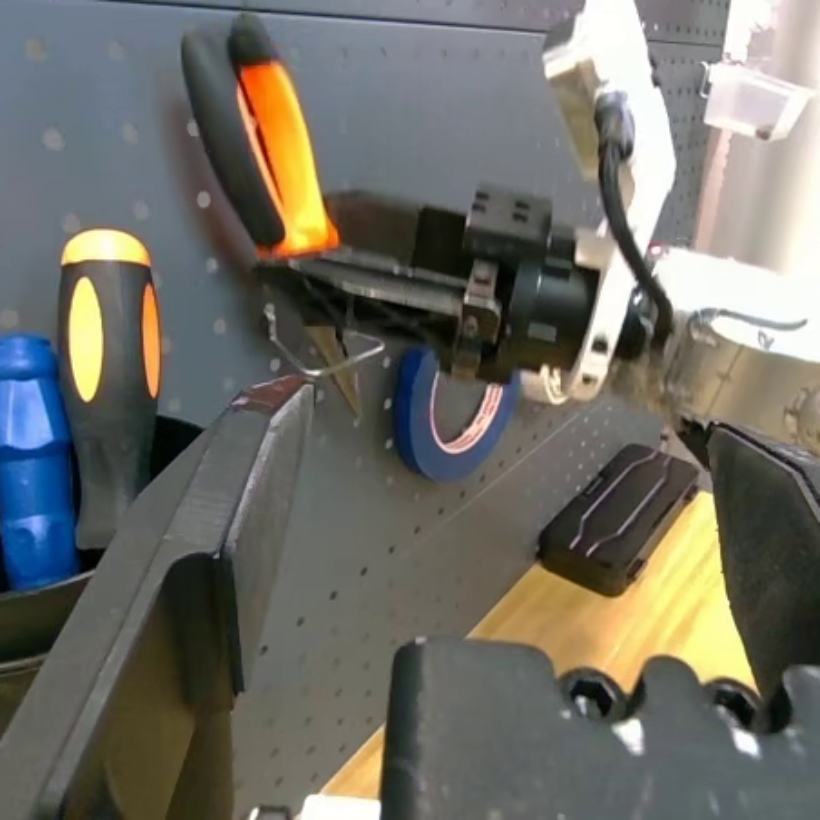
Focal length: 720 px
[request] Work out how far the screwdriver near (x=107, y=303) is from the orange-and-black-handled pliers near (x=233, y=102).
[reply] 8.6 cm
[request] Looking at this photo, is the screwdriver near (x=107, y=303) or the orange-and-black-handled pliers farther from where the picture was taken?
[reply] The orange-and-black-handled pliers
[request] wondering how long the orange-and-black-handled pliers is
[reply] 7.6 cm
